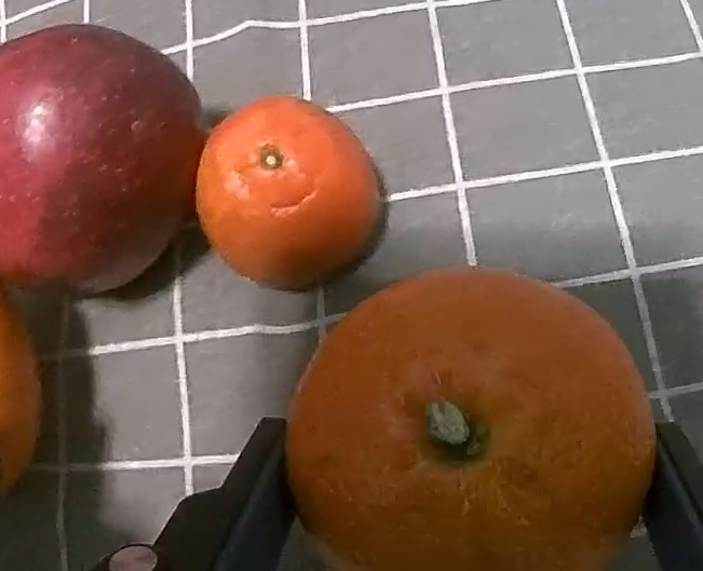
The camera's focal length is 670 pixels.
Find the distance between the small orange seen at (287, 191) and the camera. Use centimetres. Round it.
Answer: Somewhere near 14 cm.
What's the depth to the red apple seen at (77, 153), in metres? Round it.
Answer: Estimated at 0.13 m.
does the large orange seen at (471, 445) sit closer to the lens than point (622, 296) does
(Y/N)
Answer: Y
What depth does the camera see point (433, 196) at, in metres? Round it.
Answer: Around 0.18 m.
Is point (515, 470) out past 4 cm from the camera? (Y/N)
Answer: Y
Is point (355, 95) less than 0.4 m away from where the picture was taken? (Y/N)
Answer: Y
